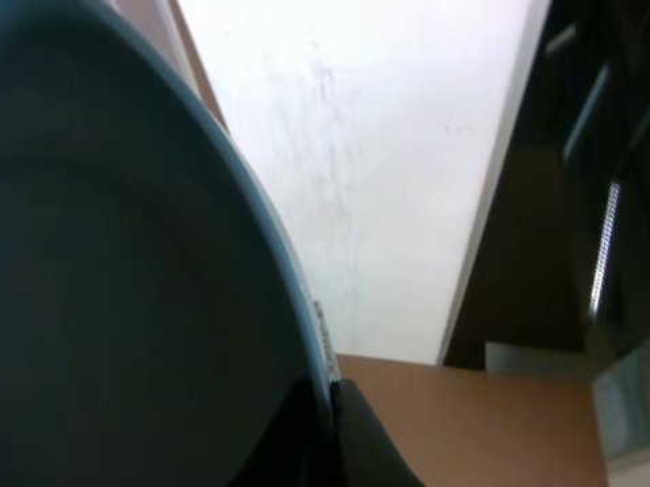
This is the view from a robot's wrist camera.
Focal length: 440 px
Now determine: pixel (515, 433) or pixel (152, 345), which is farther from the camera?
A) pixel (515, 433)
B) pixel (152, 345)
A
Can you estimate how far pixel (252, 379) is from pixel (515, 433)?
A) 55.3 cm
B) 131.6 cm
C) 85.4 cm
B
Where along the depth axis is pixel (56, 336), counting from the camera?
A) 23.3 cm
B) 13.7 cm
B
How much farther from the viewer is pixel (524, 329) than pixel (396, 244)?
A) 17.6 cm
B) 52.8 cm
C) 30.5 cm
C
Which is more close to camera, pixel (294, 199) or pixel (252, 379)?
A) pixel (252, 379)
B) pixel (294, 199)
A
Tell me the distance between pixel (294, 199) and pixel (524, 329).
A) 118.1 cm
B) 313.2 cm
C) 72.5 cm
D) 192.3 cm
C
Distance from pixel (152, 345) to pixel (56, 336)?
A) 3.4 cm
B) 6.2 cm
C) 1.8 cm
A
